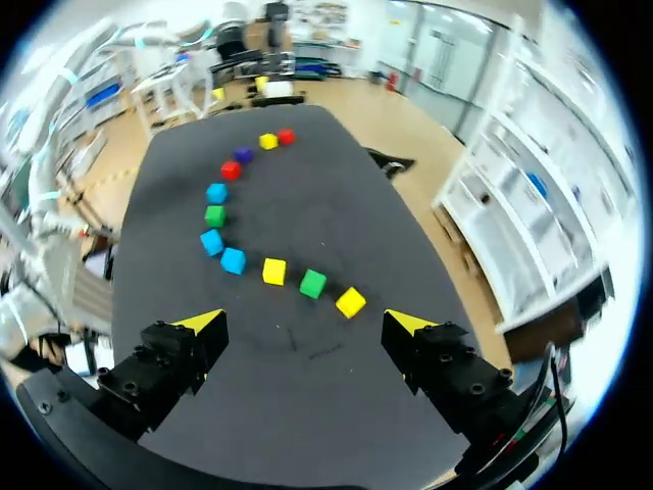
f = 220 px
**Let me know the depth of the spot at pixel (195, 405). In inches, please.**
8.4 in

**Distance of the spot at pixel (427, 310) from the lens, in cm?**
34.6 cm

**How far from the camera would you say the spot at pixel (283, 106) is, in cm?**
72.6 cm

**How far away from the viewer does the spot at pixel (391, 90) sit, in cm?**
357.7 cm

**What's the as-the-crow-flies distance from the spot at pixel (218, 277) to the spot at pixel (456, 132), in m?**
3.983 m

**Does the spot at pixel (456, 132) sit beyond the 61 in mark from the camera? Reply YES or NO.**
YES

